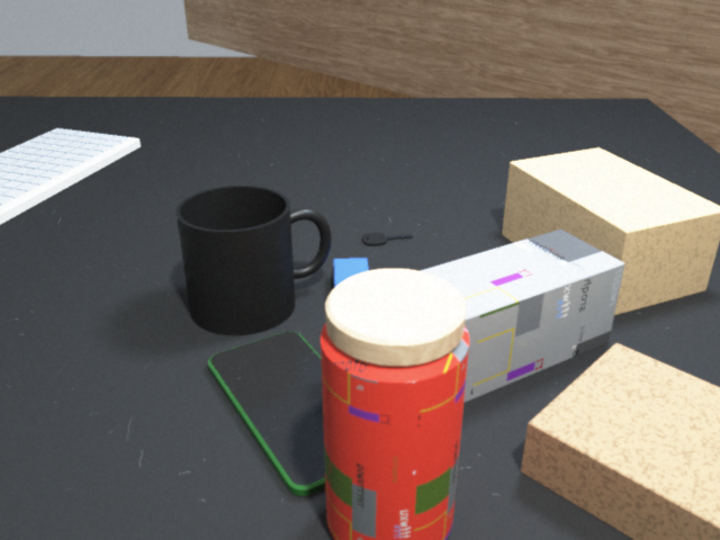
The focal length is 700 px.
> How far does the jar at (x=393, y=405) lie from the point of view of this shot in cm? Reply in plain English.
I'd estimate 31.7 centimetres.
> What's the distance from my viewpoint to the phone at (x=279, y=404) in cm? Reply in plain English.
That's 48.1 centimetres.
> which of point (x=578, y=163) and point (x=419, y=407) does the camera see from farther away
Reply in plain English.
Point (x=578, y=163).
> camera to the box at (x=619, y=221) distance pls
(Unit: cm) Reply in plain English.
56.7 centimetres.
